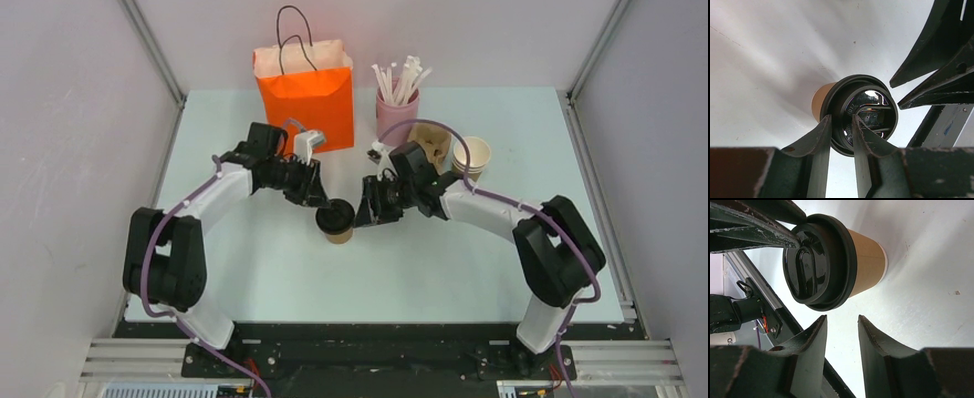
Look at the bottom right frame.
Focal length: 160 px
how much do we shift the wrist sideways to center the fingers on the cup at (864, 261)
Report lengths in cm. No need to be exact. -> The side-to-side move that centers the gripper on the cup at (864, 261) is 2 cm to the right.
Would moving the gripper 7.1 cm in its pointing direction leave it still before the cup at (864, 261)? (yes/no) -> no
